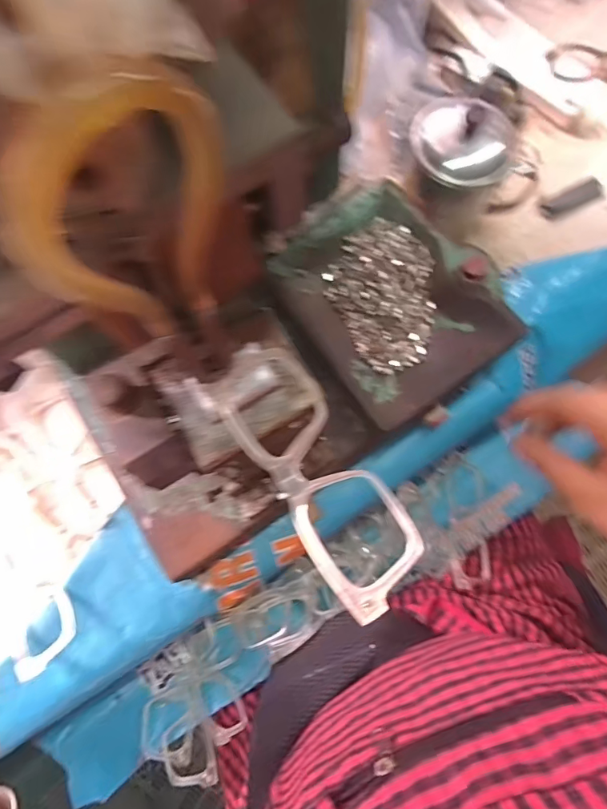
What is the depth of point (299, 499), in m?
0.212
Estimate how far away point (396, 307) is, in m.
0.378
